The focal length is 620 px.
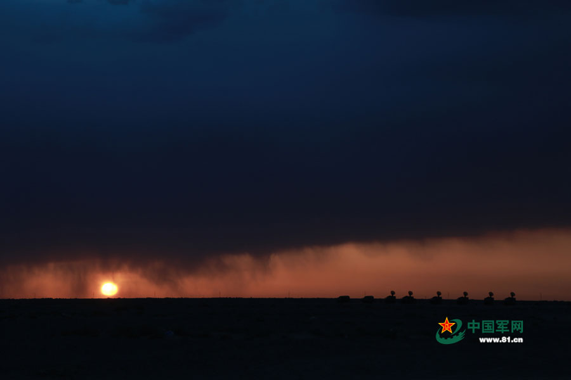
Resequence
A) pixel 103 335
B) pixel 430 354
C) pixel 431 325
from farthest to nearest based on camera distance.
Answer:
pixel 431 325 > pixel 103 335 > pixel 430 354

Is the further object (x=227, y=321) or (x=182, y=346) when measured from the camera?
(x=227, y=321)

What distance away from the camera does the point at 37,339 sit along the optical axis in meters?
40.0

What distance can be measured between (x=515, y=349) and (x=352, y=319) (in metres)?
23.7

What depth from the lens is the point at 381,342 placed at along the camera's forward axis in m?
40.5

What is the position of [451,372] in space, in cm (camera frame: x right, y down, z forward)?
(789, 870, 2939)

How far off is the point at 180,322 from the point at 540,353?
28.2 metres

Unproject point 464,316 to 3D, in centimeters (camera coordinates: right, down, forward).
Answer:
(1837, 1302, 6359)

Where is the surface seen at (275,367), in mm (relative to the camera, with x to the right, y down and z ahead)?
(-524, 8868, 30922)

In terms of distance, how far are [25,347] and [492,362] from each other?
26.8 m

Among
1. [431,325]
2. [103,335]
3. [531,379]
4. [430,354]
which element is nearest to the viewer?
[531,379]

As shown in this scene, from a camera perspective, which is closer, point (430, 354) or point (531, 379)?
point (531, 379)

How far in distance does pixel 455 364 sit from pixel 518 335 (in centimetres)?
1650

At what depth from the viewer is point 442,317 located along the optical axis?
6188 cm

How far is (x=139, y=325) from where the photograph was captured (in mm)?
46188

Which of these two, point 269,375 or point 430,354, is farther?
point 430,354

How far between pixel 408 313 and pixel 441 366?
4074 centimetres

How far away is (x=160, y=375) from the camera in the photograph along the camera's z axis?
28938 millimetres

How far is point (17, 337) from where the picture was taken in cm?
4091

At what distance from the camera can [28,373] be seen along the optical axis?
1145 inches

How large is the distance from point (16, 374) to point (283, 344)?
613 inches

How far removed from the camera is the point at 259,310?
74375 millimetres

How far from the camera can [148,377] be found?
28.5 m
